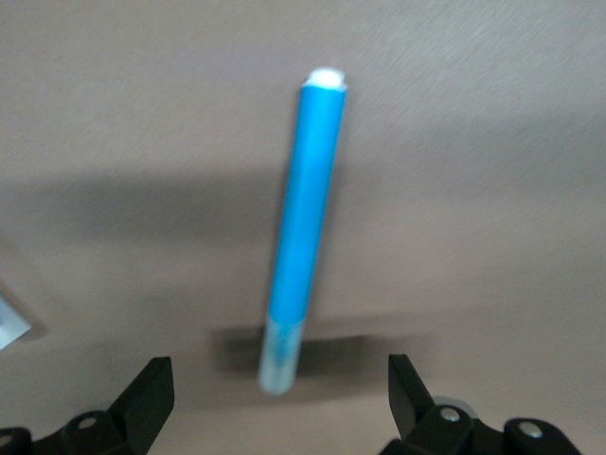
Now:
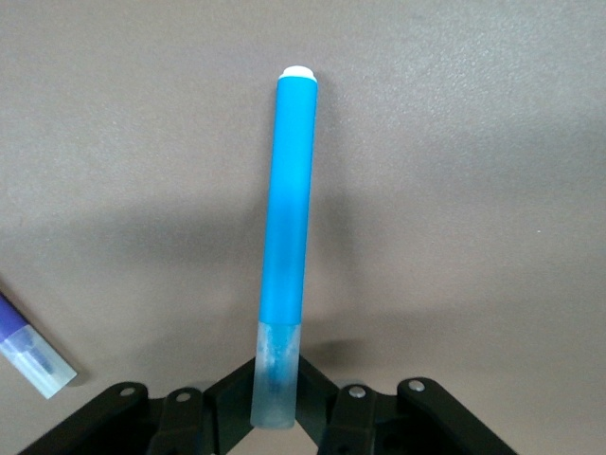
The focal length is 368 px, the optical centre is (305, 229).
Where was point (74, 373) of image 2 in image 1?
[27, 327]
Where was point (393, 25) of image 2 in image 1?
out of view
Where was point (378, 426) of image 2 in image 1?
on the gripper
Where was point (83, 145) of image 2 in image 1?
[45, 65]
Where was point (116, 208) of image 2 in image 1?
[84, 143]
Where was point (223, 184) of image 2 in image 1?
[210, 125]
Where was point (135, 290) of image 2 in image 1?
[103, 239]
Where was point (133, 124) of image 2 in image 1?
[107, 46]
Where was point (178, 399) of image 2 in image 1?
on the gripper
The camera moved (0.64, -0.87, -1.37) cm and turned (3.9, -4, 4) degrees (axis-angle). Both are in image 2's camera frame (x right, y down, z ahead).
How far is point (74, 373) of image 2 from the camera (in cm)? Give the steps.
Same point in image 1: (27, 327)
Lens distortion: small
With the camera's turn undone = (27, 327) rotated by (-3.9, 4, -4) degrees = (68, 367)
Shift in x = 68 − 74 = -6 px, too small to triangulate
Estimated depth ≈ 18.8 cm
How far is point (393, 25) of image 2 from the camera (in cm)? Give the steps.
Same point in image 1: out of view, so can't triangulate
Estimated depth ≈ 14.5 cm
